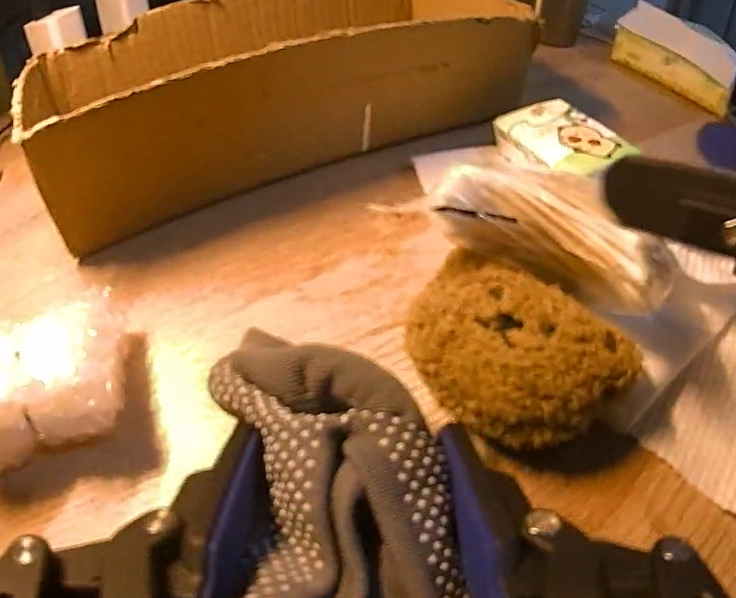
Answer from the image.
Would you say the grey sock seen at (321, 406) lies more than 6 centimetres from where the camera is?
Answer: yep
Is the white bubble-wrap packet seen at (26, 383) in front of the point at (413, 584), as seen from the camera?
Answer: nope
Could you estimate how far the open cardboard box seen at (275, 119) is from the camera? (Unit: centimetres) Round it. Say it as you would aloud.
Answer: seventeen centimetres
